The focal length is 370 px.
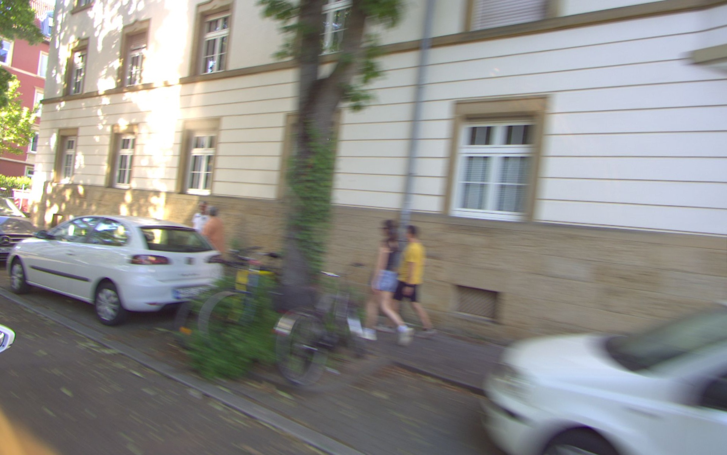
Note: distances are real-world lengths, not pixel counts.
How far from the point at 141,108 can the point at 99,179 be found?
295cm

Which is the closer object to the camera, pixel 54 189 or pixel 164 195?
pixel 164 195

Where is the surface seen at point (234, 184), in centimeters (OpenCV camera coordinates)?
(-327, -128, 935)

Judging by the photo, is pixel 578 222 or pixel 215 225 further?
pixel 215 225

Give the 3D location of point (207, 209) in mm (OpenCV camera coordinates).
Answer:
(-3913, -684, 9284)

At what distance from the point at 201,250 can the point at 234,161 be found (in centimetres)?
422

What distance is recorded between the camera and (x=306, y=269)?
448cm

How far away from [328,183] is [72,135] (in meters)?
14.1

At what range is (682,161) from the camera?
199 inches

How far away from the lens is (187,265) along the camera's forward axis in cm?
547

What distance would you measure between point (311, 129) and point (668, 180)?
4878 millimetres

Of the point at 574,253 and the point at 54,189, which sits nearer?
the point at 574,253

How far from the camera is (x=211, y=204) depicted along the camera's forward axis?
9634mm

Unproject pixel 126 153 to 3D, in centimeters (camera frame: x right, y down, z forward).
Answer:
(-781, -265, 1223)

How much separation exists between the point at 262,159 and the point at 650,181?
7.47 m

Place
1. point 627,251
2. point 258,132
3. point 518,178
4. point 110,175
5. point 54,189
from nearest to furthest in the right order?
point 627,251 < point 518,178 < point 258,132 < point 110,175 < point 54,189

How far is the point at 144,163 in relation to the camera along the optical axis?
11272 millimetres

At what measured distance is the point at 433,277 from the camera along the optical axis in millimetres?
6625

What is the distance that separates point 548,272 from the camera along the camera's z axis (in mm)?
5705

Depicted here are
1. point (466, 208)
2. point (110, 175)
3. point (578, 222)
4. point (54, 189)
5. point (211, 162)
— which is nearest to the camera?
point (578, 222)

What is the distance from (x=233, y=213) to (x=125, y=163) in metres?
6.24

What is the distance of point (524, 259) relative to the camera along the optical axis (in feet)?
19.3

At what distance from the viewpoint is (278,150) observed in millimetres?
8653
